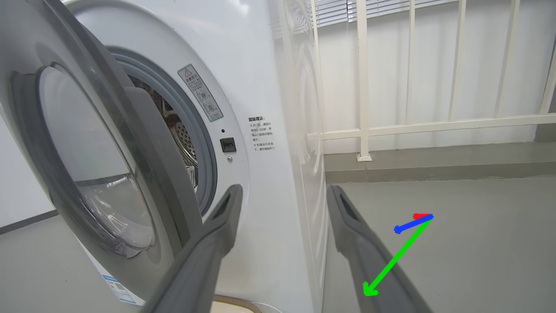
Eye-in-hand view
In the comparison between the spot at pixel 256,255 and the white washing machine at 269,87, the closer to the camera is the white washing machine at 269,87.
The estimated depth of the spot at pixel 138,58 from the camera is 29.7 centimeters.
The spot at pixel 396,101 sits 100.5 centimeters from the camera.
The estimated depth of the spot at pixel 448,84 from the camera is 92.8 centimeters.
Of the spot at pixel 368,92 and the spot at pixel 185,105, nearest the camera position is the spot at pixel 185,105.
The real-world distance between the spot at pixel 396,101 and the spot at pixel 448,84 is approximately 22.2 centimeters.
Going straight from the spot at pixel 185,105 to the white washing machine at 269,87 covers 13.6 centimeters.
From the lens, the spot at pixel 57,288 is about 68.0 centimeters away.
